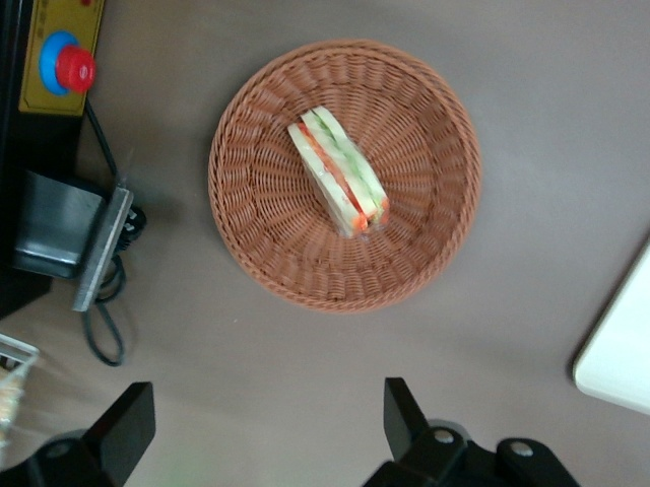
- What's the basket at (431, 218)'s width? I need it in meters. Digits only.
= 0.292
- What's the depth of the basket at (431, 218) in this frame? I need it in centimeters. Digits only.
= 47.1
